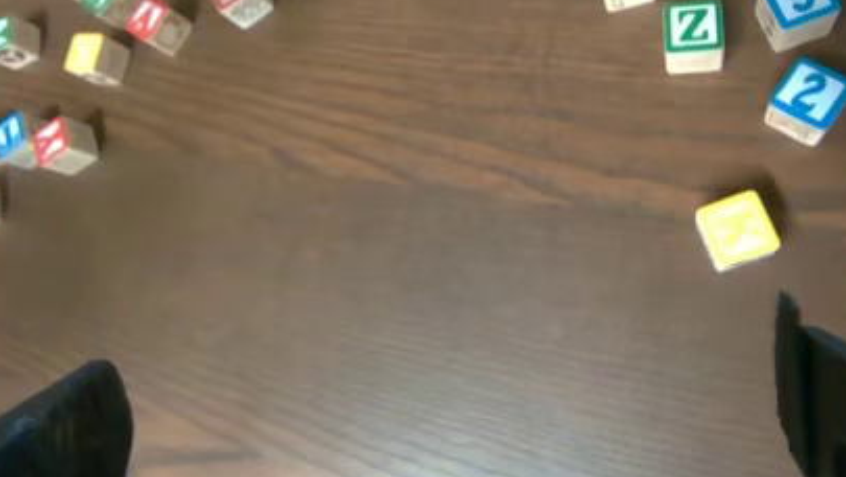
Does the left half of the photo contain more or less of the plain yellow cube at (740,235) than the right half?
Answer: Less
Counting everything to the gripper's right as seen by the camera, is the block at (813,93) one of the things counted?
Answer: Yes
